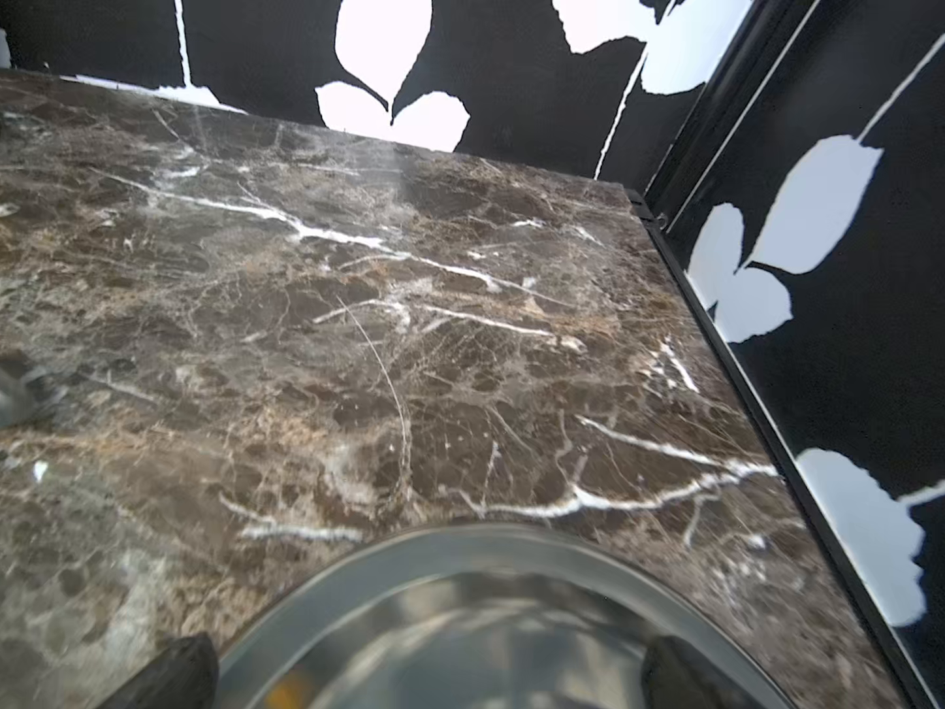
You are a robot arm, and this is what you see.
Determine the axial distance between the fingertips and the lid at pixel (482, 611). [centimeters]

5.9

Left or right: which way must the jaws travel to line up with the lid at pixel (482, 611)?

right

